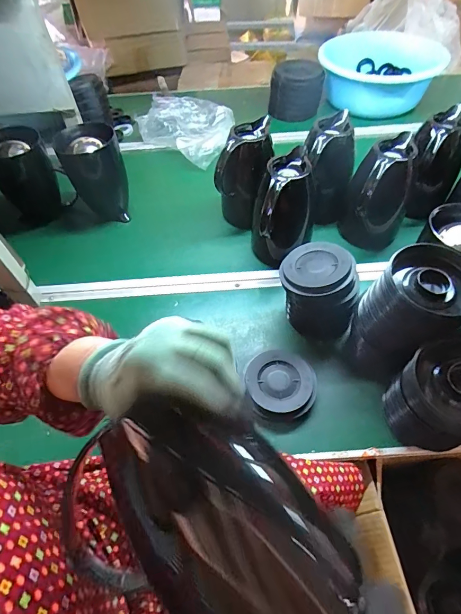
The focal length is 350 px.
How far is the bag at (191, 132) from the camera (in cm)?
98.8
